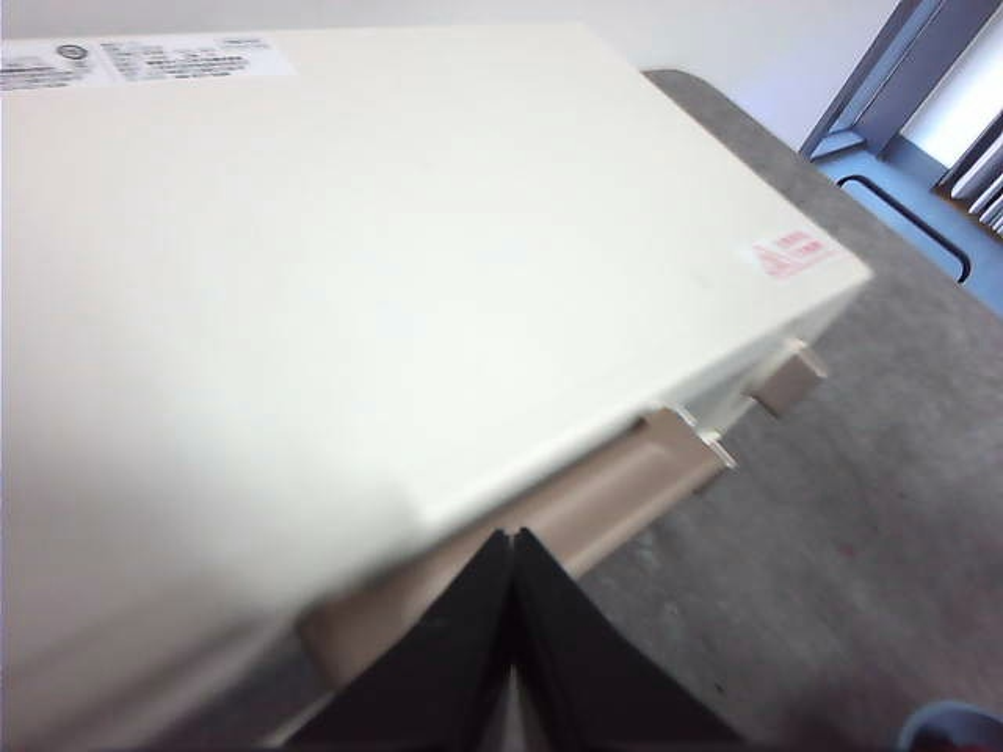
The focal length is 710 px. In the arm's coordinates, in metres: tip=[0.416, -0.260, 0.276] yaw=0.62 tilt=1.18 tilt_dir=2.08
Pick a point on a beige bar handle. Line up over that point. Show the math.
Beige bar handle: at (588, 498)
Where the gripper would land: (469, 646)
Gap right in the image ≈ 0.034 m
Gap up in the image ≈ 0.053 m
Image right, in the arm's axes = (cos(yaw), sin(yaw)) = (cos(0.62), sin(0.62)) = (0.814, 0.581)
Image up, in the arm's axes = (-sin(yaw), cos(yaw)) = (-0.581, 0.814)
Move = gap right × image right + gap up × image up = 0.034 × (0.814, 0.581) + 0.053 × (-0.581, 0.814) = (-0.003, 0.063) m
Goal = tip + move = (0.416, -0.260) + (-0.003, 0.063) = (0.413, -0.197) m
Length of the move = √((-0.003)² + 0.063²) = 0.063 m
Already lined up (within 0.02 m)? 0.063 ≥ 0.02, so no
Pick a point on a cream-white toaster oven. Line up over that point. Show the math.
Cream-white toaster oven: at (362, 267)
Where the gripper would land: (469, 646)
Gap right in the image ≈ -0.040 m
Gap up in the image ≈ 0.105 m
Image right, in the arm's axes = (cos(yaw), sin(yaw)) = (cos(0.62), sin(0.62)) = (0.814, 0.581)
Image up, in the arm's axes = (-sin(yaw), cos(yaw)) = (-0.581, 0.814)
Move = gap right × image right + gap up × image up = -0.040 × (0.814, 0.581) + 0.105 × (-0.581, 0.814) = (-0.094, 0.062) m
Goal = tip + move = (0.416, -0.260) + (-0.094, 0.062) = (0.322, -0.198) m
Length of the move = √((-0.094)² + 0.062²) = 0.113 m
Already lined up (within 0.02 m)? 0.113 ≥ 0.02, so no
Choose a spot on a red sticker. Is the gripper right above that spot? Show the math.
Red sticker: at (787, 253)
Where the gripper would land: (469, 646)
Gap right in the image ≈ 0.124 m
Gap up in the image ≈ 0.181 m
Image right, in the arm's axes = (cos(yaw), sin(yaw)) = (cos(0.62), sin(0.62)) = (0.814, 0.581)
Image up, in the arm's axes = (-sin(yaw), cos(yaw)) = (-0.581, 0.814)
Move = gap right × image right + gap up × image up = 0.124 × (0.814, 0.581) + 0.181 × (-0.581, 0.814) = (-0.004, 0.219) m
Goal = tip + move = (0.416, -0.260) + (-0.004, 0.219) = (0.412, -0.041) m
Length of the move = √((-0.004)² + 0.219²) = 0.219 m
Lined up (within 0.02 m)? 0.219 ≥ 0.02, so no
